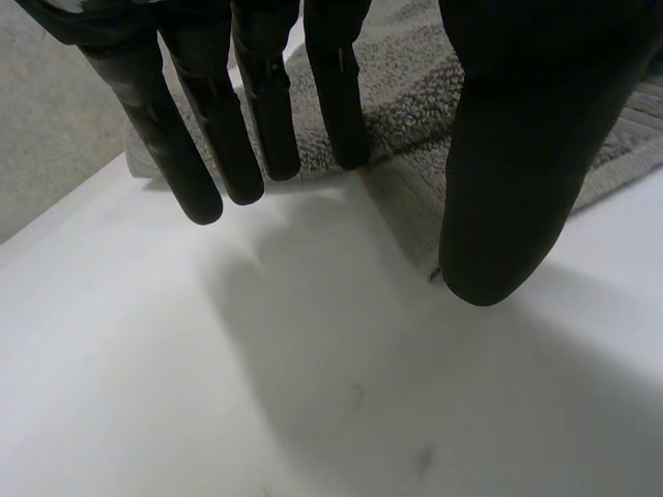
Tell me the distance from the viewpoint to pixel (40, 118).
Looks like 505 mm.

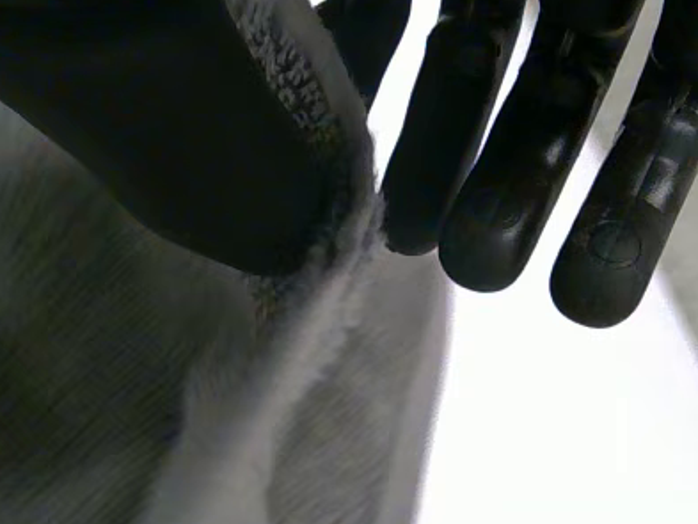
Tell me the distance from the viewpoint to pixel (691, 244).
Looks like 597 mm.

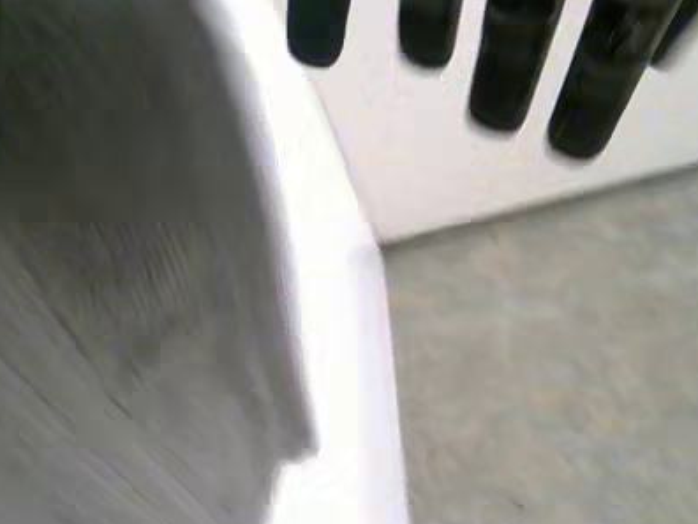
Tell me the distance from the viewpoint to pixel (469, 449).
Looks like 681 mm.

